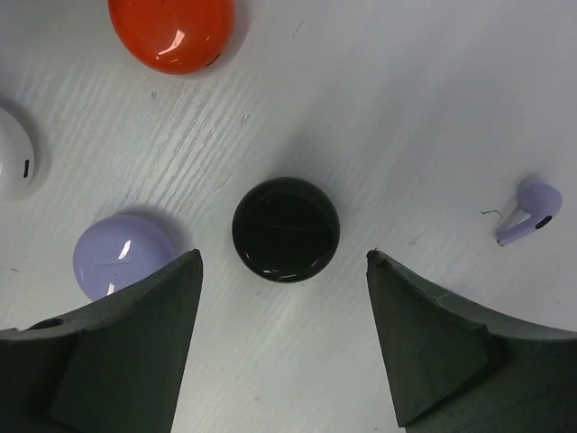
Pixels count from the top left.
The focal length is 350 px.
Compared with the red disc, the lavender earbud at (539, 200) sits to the right in the photo.
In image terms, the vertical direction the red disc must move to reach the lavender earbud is down.
